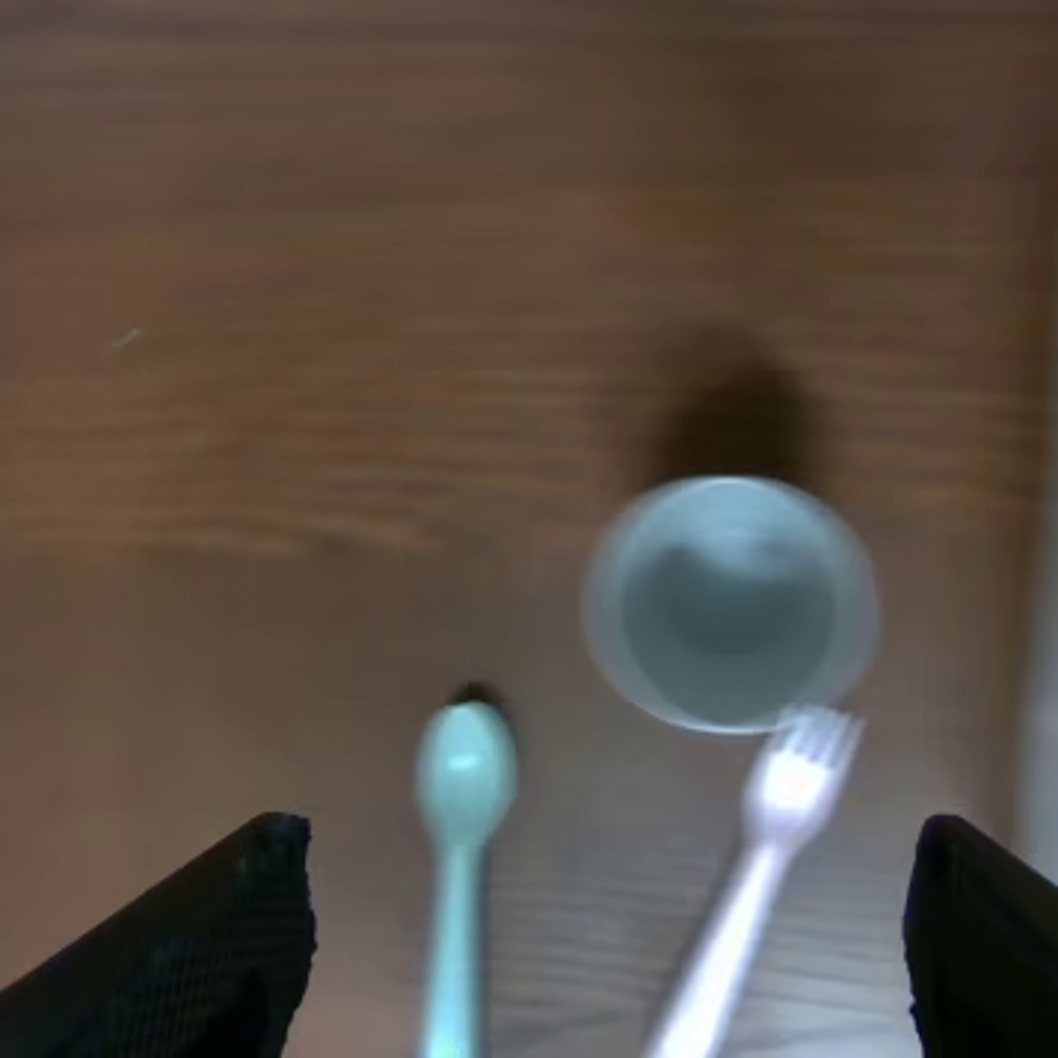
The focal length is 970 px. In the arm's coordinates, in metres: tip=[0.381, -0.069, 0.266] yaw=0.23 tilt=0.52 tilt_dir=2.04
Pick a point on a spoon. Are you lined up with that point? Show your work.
Spoon: at (463, 763)
Where the gripper would land: (680, 668)
Offset right in the image ≈ -0.086 m
Offset up in the image ≈ -0.044 m
Image right, in the arm's axes = (cos(yaw), sin(yaw)) = (cos(0.23), sin(0.23)) = (0.974, 0.228)
Image up, in the arm's axes = (-sin(yaw), cos(yaw)) = (-0.228, 0.974)
Move = offset right * image right + offset up * image up = -0.086 * (0.974, 0.228) + (-0.044) * (-0.228, 0.974) = (-0.074, -0.062) m
New position = tip + move = (0.381, -0.069) + (-0.074, -0.062) = (0.307, -0.131) m
Length of the move = sqrt((-0.074)^2 + (-0.062)^2) = 0.097 m
Lined up (within 0.02 m)? 0.097 >= 0.02, so no
